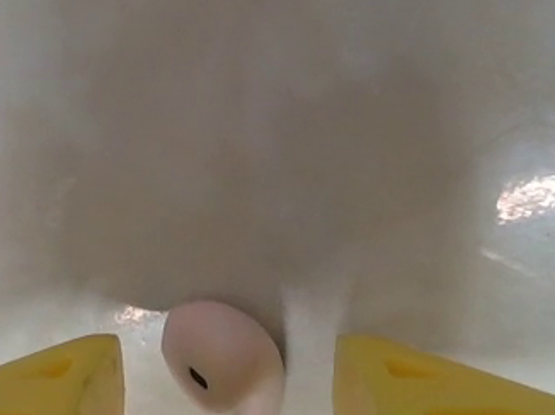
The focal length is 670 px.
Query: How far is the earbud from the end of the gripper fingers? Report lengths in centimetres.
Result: 0.4 centimetres.
